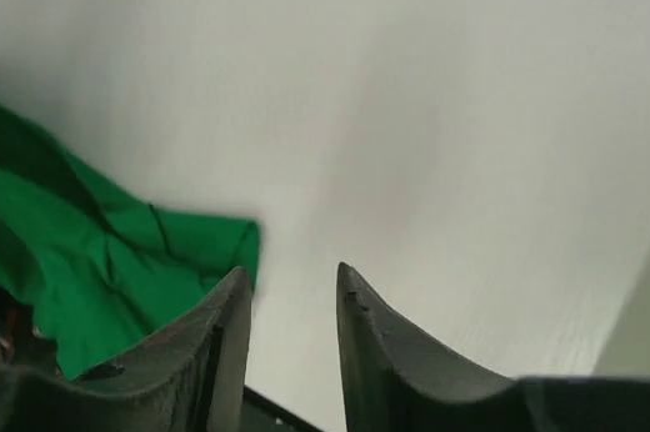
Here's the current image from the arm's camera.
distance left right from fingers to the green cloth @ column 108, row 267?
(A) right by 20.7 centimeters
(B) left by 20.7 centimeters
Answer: (B) left by 20.7 centimeters
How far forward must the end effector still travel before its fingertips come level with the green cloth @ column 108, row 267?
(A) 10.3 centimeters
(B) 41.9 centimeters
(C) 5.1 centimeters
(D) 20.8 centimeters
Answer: (D) 20.8 centimeters
